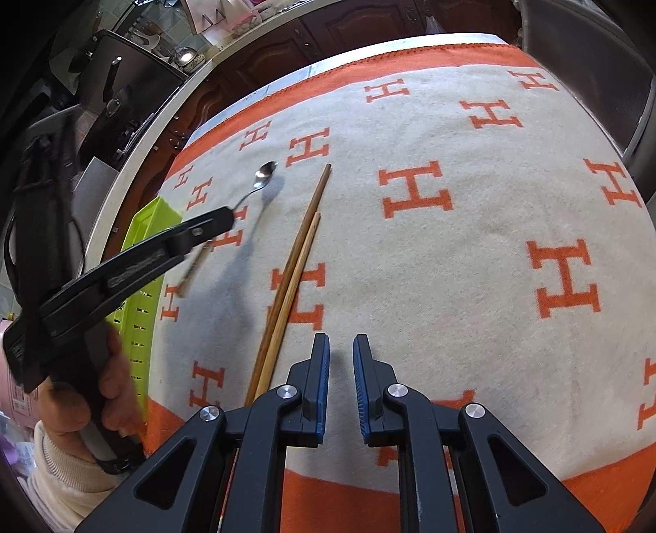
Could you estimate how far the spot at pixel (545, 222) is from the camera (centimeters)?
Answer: 11.3 cm
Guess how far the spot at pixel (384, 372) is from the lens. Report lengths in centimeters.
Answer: 9.3 cm
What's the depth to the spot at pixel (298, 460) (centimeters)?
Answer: 13.0 cm
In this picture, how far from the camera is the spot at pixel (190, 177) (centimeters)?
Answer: 33.0 cm
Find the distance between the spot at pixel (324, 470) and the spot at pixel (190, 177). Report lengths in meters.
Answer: 0.422 m
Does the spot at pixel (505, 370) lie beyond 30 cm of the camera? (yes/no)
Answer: no
